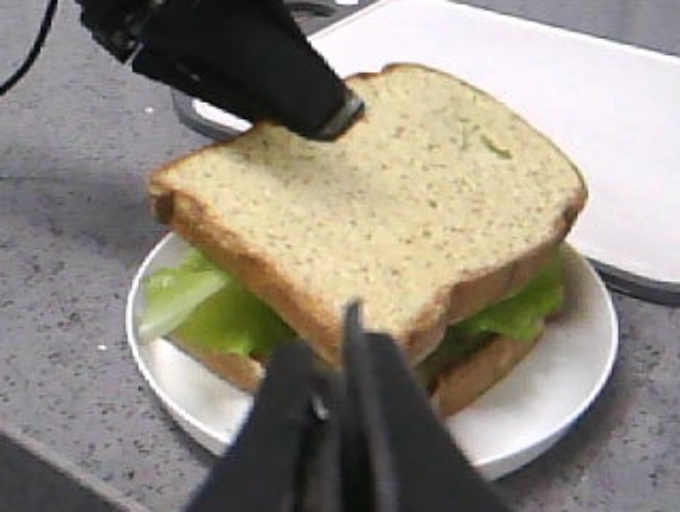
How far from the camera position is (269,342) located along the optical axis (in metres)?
0.37

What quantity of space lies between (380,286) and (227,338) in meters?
0.06

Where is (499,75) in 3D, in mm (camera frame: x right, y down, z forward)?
(94, -105, 607)

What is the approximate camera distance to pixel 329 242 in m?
0.35

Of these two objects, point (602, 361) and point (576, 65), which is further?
point (576, 65)

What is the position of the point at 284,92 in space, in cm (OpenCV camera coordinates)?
(-2.0, -5.8, 37.1)

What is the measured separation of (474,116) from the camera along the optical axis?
405mm

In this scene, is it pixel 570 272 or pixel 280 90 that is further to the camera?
pixel 570 272

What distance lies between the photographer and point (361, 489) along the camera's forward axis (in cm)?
9.4

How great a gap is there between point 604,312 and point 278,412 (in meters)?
0.32

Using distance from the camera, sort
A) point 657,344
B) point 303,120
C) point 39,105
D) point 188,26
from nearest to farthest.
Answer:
point 188,26, point 303,120, point 657,344, point 39,105

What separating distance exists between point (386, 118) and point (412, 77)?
0.03 metres

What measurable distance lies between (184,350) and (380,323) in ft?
0.31

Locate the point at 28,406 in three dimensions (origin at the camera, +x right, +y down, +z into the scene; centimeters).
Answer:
(-11.1, 5.3, 38.1)

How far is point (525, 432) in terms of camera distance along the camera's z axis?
359 millimetres

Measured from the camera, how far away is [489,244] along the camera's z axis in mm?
357

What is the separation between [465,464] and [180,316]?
0.27 metres

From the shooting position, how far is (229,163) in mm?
367

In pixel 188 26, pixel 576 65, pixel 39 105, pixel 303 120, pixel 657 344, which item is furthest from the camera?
pixel 576 65

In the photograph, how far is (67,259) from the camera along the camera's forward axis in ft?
1.50

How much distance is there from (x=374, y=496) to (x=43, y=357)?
0.34 metres

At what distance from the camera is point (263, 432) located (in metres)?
0.09

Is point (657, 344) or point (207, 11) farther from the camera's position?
point (657, 344)
